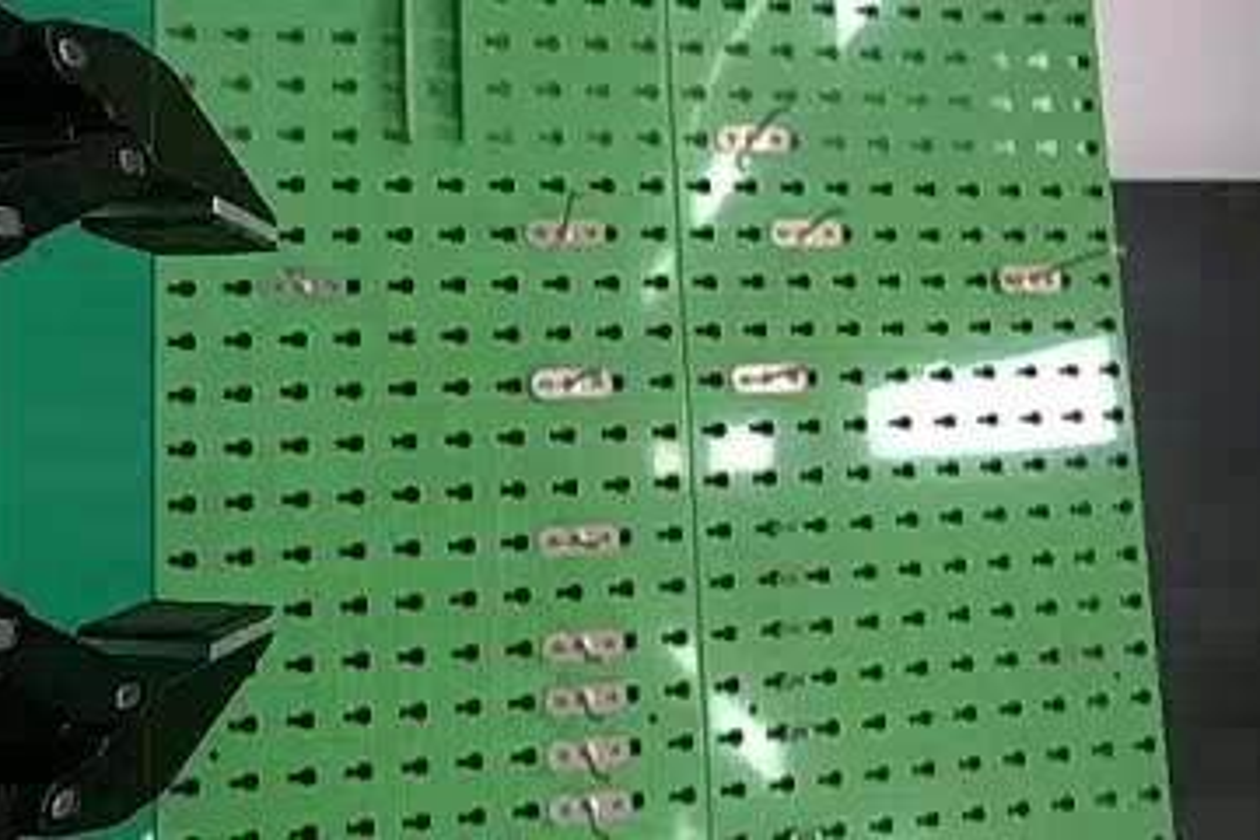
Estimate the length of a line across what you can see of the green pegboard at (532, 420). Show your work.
Real size ≈ 109.4 cm
Endpoints: (159, 420), (1128, 420)
Size in the image = 1128 - 159 = 969 px
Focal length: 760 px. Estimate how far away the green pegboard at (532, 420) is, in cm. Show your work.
Depth = focal length · real size / size in the image = 760 · 109.4 / 969 = 85.8 cm
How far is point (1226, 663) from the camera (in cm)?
176.6
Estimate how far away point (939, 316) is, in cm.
87.9
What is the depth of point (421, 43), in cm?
82.6
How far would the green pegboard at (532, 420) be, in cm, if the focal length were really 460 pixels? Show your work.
Depth = focal length · real size / size in the image = 460 · 109.4 / 969 = 51.9 cm
